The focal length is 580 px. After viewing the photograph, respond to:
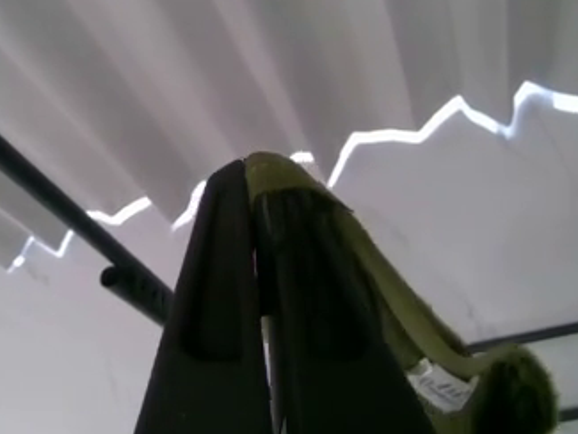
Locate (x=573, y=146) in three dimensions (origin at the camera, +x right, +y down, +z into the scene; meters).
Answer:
(0.612, -0.155, 1.352)

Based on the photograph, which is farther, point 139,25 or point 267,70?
point 267,70

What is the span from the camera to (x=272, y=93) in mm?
1277

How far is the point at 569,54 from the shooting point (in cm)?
130.3

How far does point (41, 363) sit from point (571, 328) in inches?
47.78

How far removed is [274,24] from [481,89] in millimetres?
524

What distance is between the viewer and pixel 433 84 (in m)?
1.351

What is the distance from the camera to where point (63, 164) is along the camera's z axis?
1340 millimetres

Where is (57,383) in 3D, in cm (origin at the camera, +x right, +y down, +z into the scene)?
(-58.7, 42.6, 140.6)

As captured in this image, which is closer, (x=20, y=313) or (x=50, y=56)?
(x=50, y=56)

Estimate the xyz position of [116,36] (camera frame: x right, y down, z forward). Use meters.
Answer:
(-0.334, -0.351, 1.071)

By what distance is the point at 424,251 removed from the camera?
4.349ft

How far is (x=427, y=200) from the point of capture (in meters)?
1.383

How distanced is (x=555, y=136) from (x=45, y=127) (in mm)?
1143

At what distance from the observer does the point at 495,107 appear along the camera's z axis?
1395 mm

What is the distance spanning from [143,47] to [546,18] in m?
0.813

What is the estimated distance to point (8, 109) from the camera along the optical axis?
1.154 m

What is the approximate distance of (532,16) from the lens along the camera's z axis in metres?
1.213

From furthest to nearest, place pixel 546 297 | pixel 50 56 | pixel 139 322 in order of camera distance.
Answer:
1. pixel 139 322
2. pixel 546 297
3. pixel 50 56

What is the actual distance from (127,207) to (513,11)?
1.013m

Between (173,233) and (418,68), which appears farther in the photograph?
(173,233)

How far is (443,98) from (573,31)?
285 millimetres

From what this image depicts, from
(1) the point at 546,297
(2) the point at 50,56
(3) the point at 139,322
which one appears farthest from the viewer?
(3) the point at 139,322
